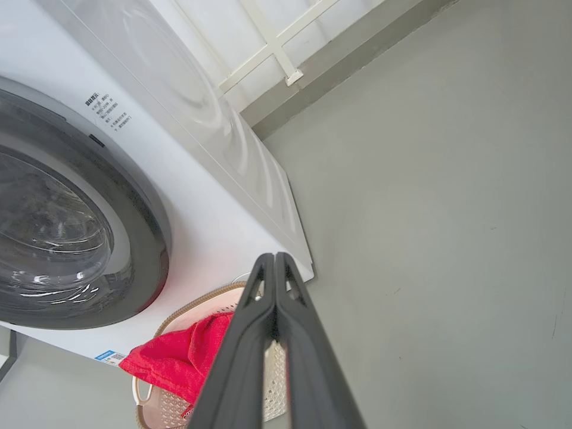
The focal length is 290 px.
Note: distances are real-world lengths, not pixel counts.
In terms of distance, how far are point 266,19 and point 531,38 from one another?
0.832 m

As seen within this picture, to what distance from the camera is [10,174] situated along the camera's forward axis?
37.7cm

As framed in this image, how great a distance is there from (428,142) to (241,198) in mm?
474

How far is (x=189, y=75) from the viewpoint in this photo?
0.581 m

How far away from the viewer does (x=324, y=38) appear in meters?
1.318

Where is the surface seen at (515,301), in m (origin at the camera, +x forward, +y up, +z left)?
(0.407, -0.119, -0.311)

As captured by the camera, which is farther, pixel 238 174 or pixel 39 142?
pixel 238 174

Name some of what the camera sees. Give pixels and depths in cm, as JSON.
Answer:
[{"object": "clothes", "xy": [176, 358], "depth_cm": 51.8}, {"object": "door", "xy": [3, 203], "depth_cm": 42.0}]

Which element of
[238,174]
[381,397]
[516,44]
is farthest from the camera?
[516,44]

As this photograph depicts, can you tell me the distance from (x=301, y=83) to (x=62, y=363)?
4.783ft

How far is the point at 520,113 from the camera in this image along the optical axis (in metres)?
0.607

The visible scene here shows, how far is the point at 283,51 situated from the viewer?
1.182 metres

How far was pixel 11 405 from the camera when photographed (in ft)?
3.644

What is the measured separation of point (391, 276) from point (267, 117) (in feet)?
2.807

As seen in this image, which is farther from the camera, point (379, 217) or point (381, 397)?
point (379, 217)

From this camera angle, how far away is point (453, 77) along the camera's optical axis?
795mm

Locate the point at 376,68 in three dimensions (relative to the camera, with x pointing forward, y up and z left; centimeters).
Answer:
(107.1, 49.9, -30.6)

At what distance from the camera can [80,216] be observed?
46.0 centimetres
